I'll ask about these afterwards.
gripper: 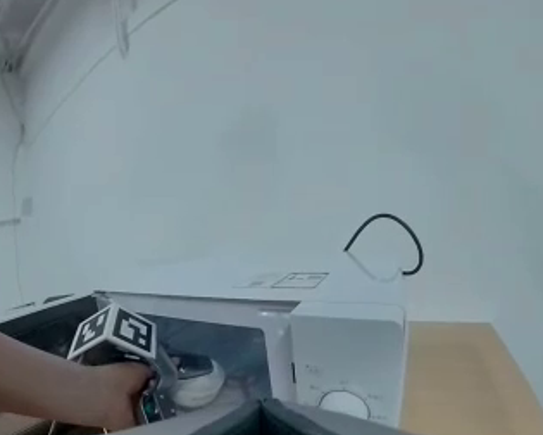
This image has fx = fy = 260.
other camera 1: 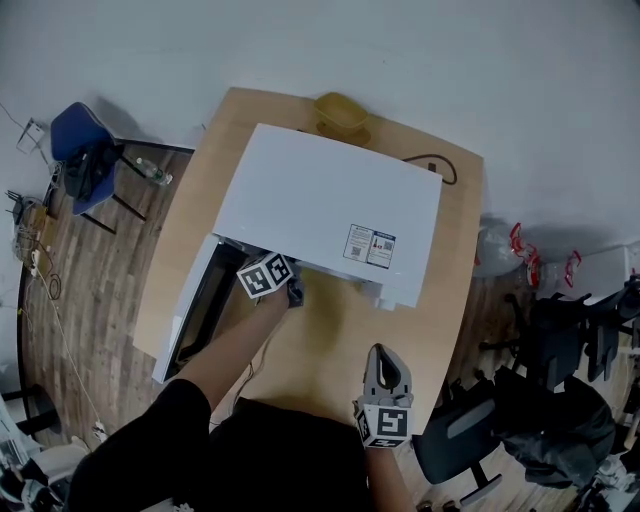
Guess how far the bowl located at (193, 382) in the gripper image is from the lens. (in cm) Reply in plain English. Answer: Its depth is about 30.8 cm.
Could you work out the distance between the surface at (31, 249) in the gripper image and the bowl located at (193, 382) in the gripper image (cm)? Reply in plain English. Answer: roughly 240.7 cm
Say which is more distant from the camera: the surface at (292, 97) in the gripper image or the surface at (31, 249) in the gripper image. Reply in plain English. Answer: It's the surface at (31, 249) in the gripper image.
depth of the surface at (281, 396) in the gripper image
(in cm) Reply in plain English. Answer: The camera is 21.4 cm from the surface at (281, 396) in the gripper image.
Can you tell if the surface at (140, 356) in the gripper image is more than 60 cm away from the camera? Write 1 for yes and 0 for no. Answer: 0
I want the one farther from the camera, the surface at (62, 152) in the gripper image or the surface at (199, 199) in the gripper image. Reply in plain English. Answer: The surface at (62, 152) in the gripper image lies farther out.
